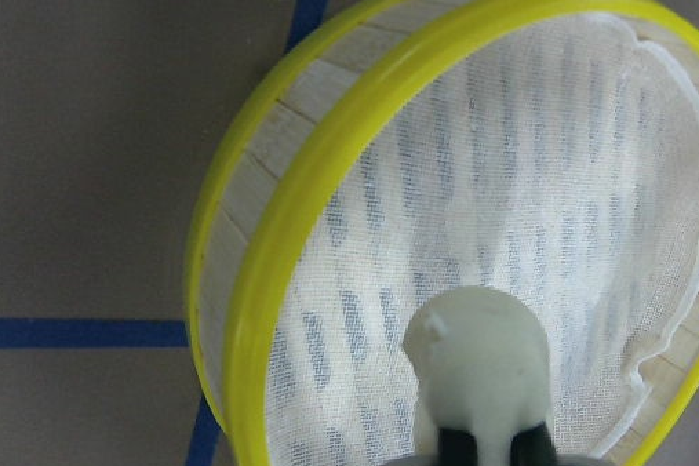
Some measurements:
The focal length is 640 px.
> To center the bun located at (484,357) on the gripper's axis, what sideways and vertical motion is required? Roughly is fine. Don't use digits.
Left: zero centimetres, up: two centimetres.
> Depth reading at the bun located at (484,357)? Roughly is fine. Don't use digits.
Fifteen centimetres.
